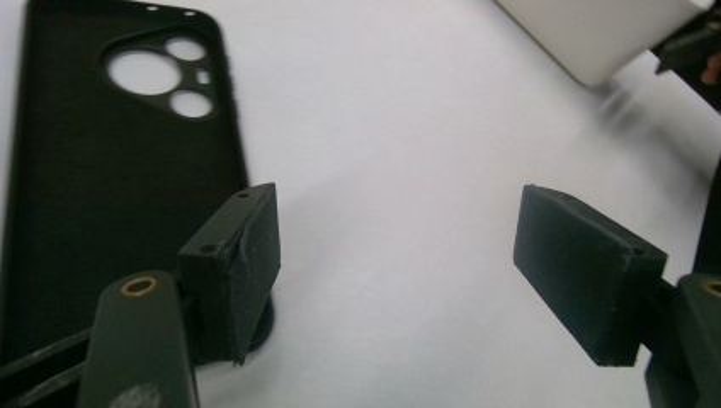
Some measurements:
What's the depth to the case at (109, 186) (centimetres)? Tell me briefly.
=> Roughly 14.1 centimetres from the viewpoint.
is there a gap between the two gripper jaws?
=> Yes, they're open
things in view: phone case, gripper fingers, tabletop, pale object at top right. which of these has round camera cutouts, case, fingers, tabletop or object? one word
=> Case
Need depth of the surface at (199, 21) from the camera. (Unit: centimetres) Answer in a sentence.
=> The depth is 19.7 centimetres.
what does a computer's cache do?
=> It keeps frequently used data somewhere fast so it can be fetched again quickly.
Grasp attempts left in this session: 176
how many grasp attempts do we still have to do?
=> There are 176 grasp attempts left in this session.
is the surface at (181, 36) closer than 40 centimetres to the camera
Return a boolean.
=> True
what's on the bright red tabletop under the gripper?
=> The tabletop is white, not red, and a black phone case is lying on it.
